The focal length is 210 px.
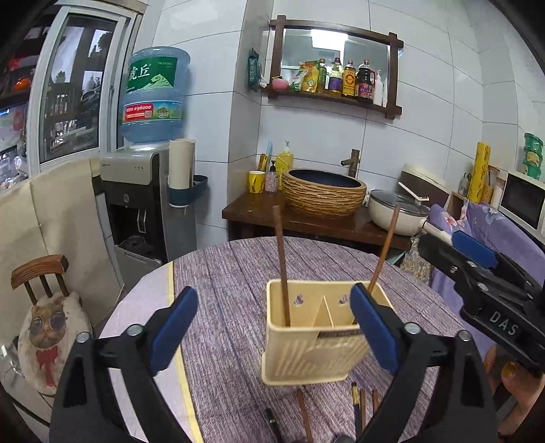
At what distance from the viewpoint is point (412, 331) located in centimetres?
6.5

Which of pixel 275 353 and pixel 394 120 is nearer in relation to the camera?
pixel 275 353

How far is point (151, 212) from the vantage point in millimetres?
644

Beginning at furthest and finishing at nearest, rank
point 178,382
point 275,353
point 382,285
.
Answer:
1. point 382,285
2. point 178,382
3. point 275,353

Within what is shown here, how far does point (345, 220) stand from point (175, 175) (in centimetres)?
67.0

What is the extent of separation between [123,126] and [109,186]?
23.6cm

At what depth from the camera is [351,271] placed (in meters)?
0.513

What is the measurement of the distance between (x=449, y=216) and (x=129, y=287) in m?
1.541

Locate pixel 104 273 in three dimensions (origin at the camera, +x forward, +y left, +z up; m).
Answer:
(0.713, 0.772, -0.203)

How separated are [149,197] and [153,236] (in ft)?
0.541

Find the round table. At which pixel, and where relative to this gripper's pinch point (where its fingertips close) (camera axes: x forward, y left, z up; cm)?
(211,272), offset (32.8, 14.1, -6.5)

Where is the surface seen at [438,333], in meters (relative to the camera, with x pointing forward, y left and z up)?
(0.308, -0.365, -0.230)

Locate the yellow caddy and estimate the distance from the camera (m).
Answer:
(307, 354), 0.195 m

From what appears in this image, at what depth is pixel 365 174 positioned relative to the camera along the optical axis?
1073 millimetres

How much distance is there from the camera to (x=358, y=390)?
227 mm

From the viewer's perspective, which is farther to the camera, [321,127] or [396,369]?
[321,127]

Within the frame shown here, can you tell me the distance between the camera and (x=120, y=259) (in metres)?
0.765

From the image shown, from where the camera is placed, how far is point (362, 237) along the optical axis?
2.428 ft

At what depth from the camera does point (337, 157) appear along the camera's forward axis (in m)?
1.067
